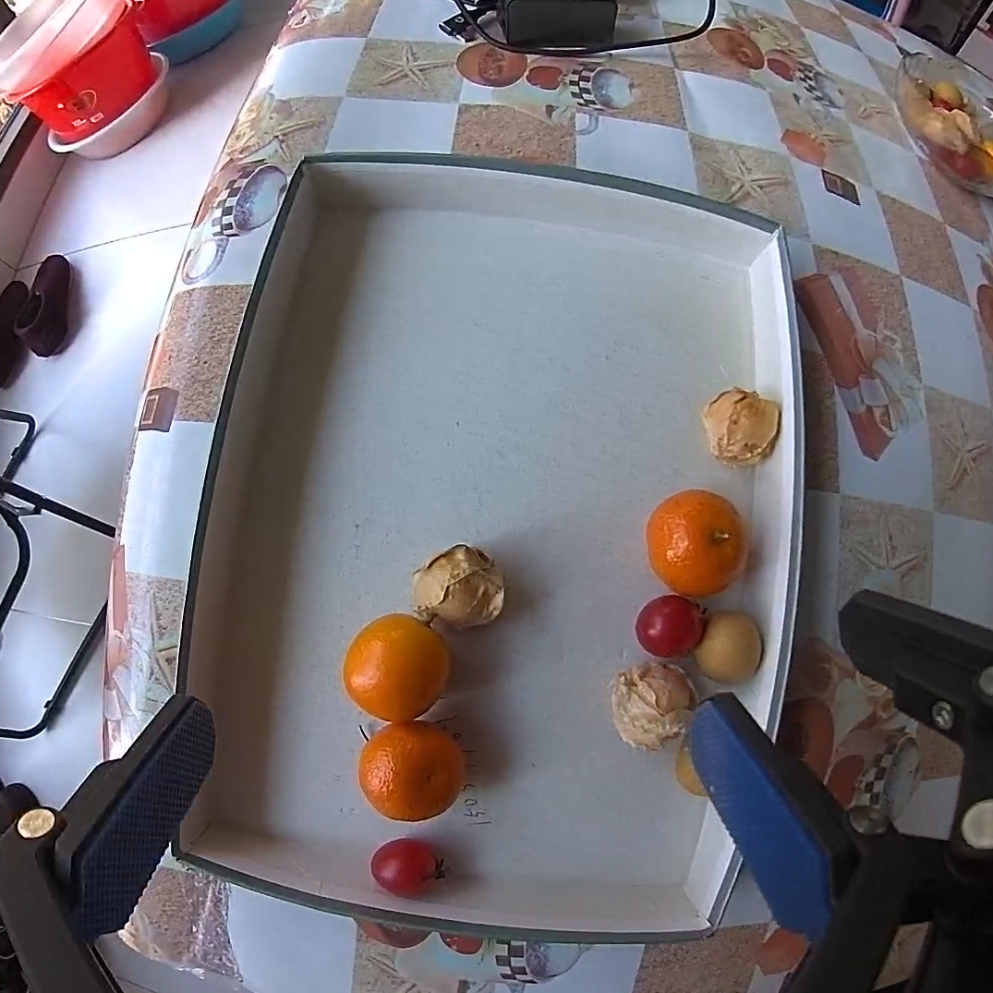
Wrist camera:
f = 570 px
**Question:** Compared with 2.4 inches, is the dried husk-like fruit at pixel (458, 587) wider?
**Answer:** nope

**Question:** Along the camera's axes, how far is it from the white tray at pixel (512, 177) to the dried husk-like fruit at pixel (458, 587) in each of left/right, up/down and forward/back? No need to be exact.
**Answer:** 1 inch left, 6 inches down and 1 inch back

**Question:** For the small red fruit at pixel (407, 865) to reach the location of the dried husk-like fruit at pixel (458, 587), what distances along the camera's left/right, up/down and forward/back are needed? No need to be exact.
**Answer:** 1 inch right, 4 inches up and 0 inches forward

